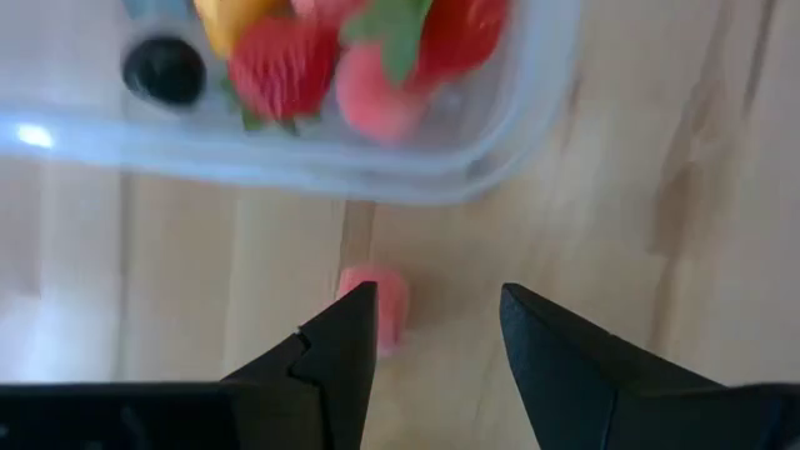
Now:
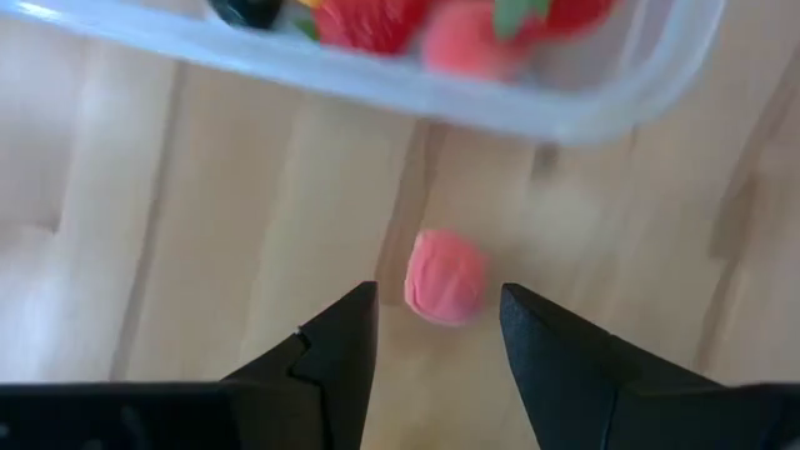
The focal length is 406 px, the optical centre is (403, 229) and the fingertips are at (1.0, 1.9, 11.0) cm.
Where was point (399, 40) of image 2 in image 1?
[312, 98]
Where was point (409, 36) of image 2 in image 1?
[321, 95]
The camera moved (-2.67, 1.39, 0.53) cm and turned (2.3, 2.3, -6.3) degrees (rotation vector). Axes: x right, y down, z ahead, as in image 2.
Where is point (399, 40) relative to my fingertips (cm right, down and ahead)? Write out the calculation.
In image 1: (312, 98)
Lens distortion: small
Corrected for the turn = (312, 98) rotated by (-2.3, -2.3, 6.3) degrees = (310, 105)
Disparity in x = 310 - 399 = -89 px
Pixels from centre = 310 - 403 = -93 px
Depth = (focal length * move right - pixels from centre * move ahead) / disparity = (406 * (-2.67) - (-93) * 0.53) / (-89) = (-1084.02 - (-49.29)) / (-89) = -1034.73 / (-89) = 11.6 cm
Right of the camera = (x - centre x) * depth / focal length = (399 - 403) * 11.6 / 406 = -0.1 cm
Down from the camera = (y - centre y) * depth / focal length = (40 - 229) * 11.6 / 406 = -5.4 cm
Offset = (right, down, depth) - fingertips = (-0.1, -5.4, 11.6) - (1.0, 1.9, 11.0) = (-1.1, -7.3, 0.6) cm
Would the fingertips close on that exact spot? no
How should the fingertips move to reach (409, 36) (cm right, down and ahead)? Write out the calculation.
In image 1: (321, 95)
Lens distortion: small
Corrected for the turn = (321, 95) rotated by (-2.3, -2.3, 6.3) degrees = (319, 103)
Disparity in x = 319 - 409 = -90 px
Pixels from centre = 319 - 403 = -84 px
Depth = (focal length * move right - pixels from centre * move ahead) / disparity = (406 * (-2.67) - (-84) * 0.53) / (-90) = (-1084.02 - (-44.52)) / (-90) = -1039.5 / (-90) = 11.6 cm
Right of the camera = (x - centre x) * depth / focal length = (409 - 403) * 11.6 / 406 = 0.2 cm
Down from the camera = (y - centre y) * depth / focal length = (36 - 229) * 11.6 / 406 = -5.5 cm
Offset = (right, down, depth) - fingertips = (0.2, -5.5, 11.6) - (1.0, 1.9, 11.0) = (-0.8, -7.4, 0.6) cm
Would the fingertips close on that exact spot? no
